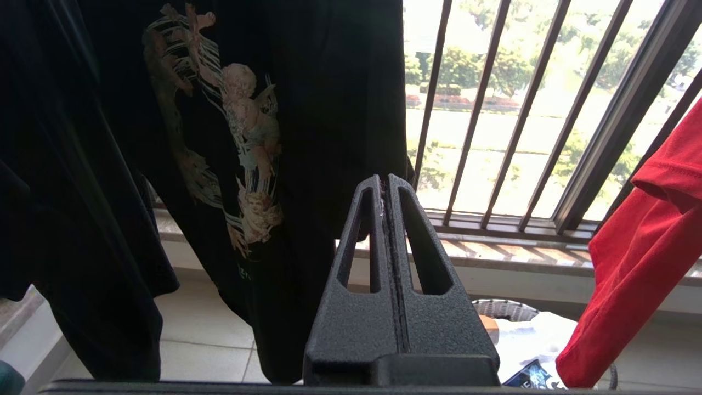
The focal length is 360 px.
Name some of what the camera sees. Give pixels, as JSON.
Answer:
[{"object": "laundry basket", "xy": [502, 309]}]

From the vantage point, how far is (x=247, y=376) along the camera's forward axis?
3.784 feet

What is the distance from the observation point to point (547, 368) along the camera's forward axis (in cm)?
82.0
